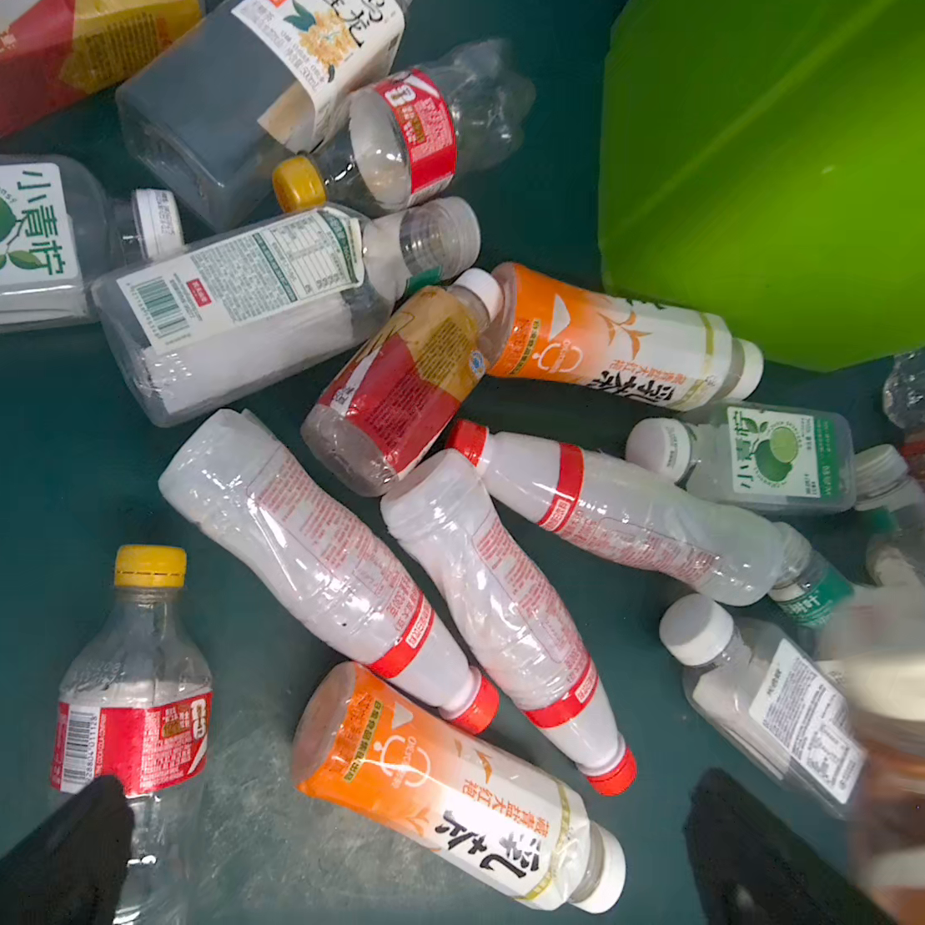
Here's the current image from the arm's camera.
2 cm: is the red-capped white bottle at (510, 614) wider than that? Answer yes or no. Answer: yes
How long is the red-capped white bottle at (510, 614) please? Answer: 20.5 cm
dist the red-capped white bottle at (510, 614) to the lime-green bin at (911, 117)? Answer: 25.0 cm
